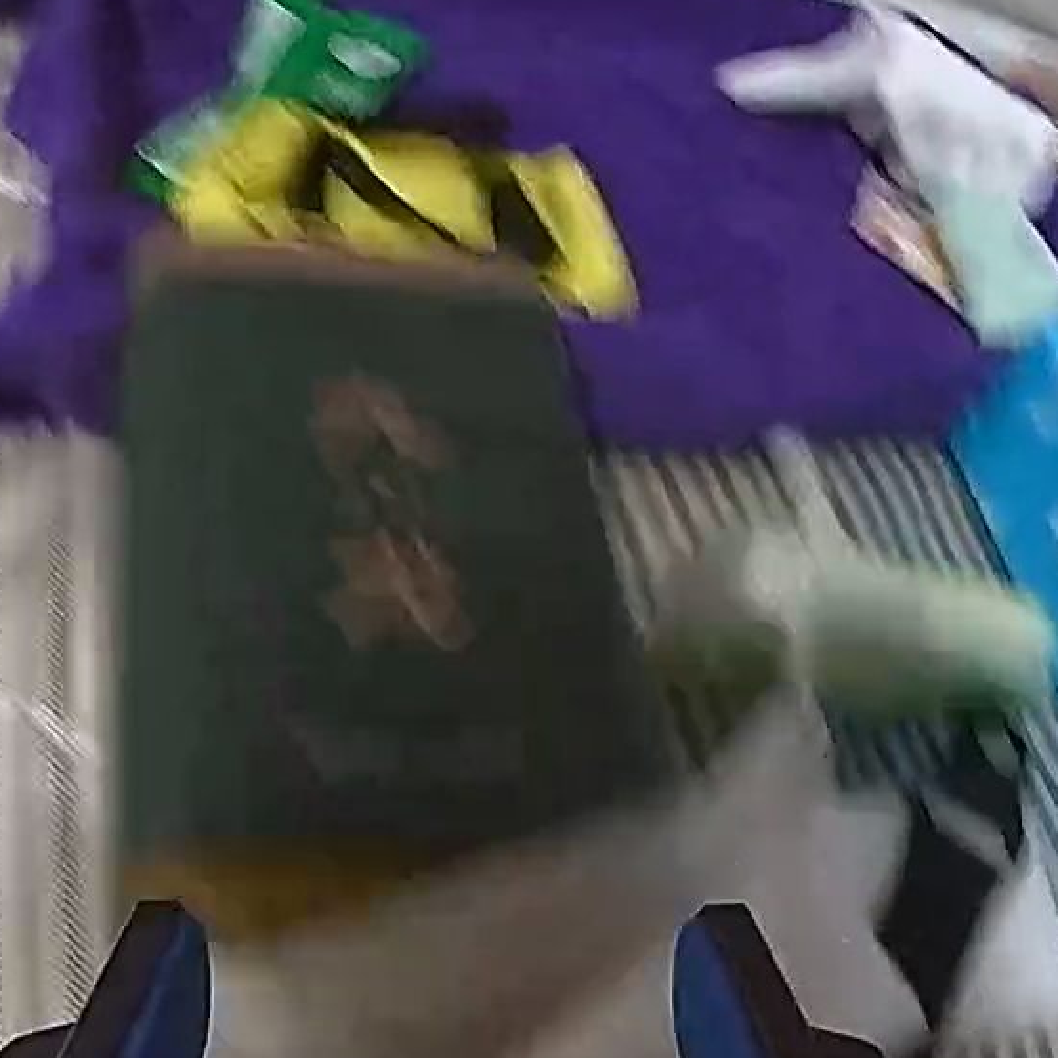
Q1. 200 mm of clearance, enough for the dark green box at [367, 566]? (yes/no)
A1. Yes.

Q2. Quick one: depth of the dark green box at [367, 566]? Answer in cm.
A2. Depth: 16.7 cm.

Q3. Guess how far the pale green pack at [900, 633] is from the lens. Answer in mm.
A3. 207 mm, roughly.

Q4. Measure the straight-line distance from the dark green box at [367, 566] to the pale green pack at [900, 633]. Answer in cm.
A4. I get 10.4 cm.

